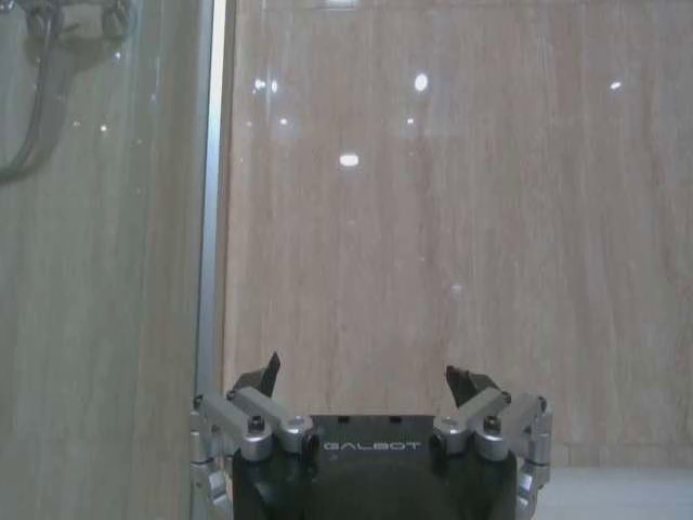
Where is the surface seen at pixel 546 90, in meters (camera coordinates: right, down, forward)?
(0.347, -0.230, 0.608)

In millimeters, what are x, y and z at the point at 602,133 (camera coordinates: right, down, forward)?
(434, -169, 590)

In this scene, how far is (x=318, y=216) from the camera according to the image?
575 mm

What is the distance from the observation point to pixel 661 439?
0.491m

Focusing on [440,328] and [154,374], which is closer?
[154,374]

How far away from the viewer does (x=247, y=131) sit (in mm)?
606

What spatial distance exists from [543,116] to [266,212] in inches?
19.23

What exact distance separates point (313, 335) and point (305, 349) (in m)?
0.020

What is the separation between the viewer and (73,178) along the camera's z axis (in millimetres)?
524

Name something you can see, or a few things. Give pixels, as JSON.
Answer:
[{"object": "glass shower screen", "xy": [104, 272]}]

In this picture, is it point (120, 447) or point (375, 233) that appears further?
point (375, 233)

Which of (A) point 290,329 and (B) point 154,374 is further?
(A) point 290,329

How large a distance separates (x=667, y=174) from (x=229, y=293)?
731 millimetres

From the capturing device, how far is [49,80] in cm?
57.7

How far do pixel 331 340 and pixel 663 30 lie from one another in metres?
0.710

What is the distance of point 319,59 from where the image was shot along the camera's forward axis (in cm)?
62.9

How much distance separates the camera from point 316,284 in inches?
21.80

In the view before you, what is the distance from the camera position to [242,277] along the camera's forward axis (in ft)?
1.833
